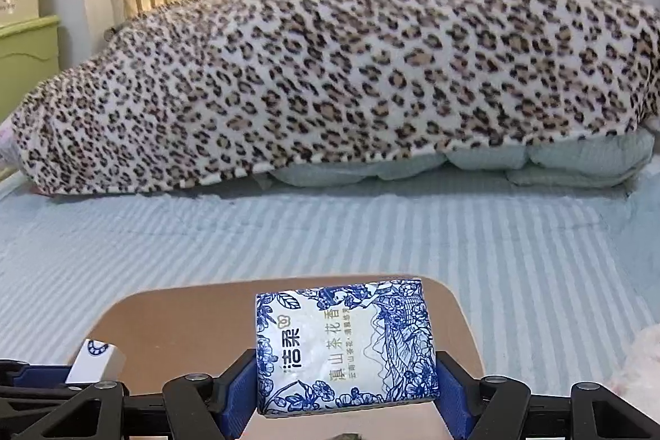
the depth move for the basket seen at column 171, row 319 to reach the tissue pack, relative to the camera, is closer
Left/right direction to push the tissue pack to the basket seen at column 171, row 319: left.
